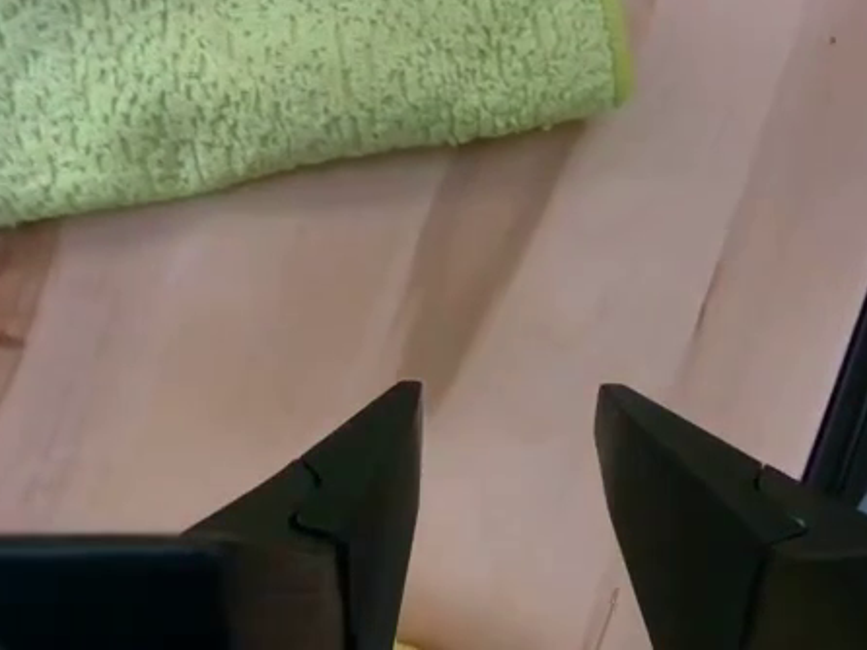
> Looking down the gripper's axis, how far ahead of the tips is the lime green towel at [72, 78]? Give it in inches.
1.8 inches.
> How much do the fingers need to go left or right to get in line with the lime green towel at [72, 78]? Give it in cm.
9.5 centimetres to the left.
